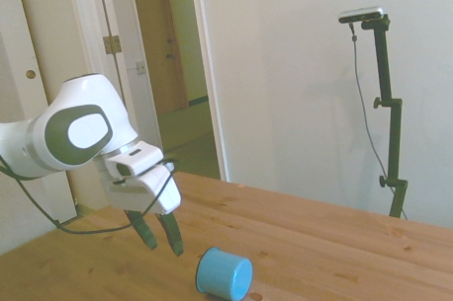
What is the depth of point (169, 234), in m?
0.68
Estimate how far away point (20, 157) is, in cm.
59.1
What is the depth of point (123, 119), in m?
0.66
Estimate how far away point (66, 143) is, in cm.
55.7
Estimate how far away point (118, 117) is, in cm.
65.5
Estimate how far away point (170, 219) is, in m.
0.68
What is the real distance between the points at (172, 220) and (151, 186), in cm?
9.5
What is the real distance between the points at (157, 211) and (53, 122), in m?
0.23
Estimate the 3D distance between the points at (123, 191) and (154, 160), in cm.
11.9
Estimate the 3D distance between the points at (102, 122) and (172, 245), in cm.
25.0
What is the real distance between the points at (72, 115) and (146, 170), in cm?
14.5
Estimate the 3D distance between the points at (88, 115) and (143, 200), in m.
0.18
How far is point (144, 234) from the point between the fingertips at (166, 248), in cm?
5.3
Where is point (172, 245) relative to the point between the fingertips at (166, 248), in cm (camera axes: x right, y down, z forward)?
1.9, -1.9, -4.6
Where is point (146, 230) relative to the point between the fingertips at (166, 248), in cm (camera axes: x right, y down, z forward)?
-4.2, -2.8, 2.1
